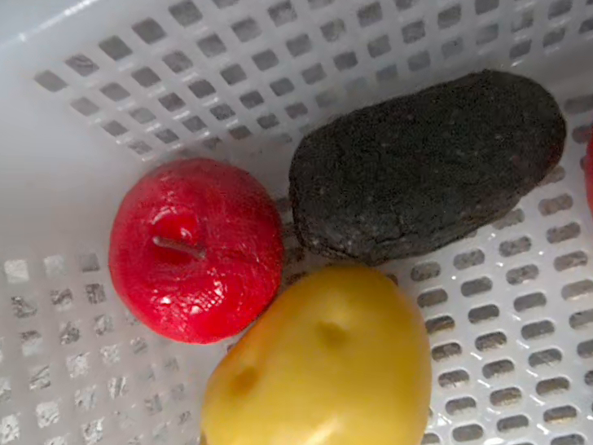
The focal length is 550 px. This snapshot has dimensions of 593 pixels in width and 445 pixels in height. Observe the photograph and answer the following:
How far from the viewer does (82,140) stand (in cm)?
17.1

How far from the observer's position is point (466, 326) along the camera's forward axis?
19.8 cm

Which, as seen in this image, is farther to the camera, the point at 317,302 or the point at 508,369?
the point at 508,369

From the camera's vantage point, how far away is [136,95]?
0.524 ft

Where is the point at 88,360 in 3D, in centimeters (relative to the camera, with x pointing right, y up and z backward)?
(-6.9, -4.3, -17.6)

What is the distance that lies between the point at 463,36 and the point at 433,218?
51 mm

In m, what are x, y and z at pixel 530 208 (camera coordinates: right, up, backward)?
(0.082, 0.004, -0.195)

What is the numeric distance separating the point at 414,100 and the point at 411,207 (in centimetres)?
3.0

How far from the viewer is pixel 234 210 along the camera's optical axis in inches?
6.73

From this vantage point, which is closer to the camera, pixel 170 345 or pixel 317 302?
pixel 317 302

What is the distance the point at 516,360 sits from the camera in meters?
0.193

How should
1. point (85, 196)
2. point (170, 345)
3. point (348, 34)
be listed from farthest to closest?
1. point (170, 345)
2. point (85, 196)
3. point (348, 34)

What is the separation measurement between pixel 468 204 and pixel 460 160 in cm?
1.3

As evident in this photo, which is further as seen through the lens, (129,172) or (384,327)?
(129,172)

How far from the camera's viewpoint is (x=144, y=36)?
0.139 m

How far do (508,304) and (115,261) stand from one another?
13.7cm

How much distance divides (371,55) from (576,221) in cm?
9.1

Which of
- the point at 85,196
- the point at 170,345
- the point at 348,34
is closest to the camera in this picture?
the point at 348,34

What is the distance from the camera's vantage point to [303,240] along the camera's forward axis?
7.02 inches

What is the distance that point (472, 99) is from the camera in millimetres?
162

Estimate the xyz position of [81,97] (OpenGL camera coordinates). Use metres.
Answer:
(-0.061, 0.032, -0.155)

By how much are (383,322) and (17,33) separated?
0.122 metres

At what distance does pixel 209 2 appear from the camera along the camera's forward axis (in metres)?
0.135
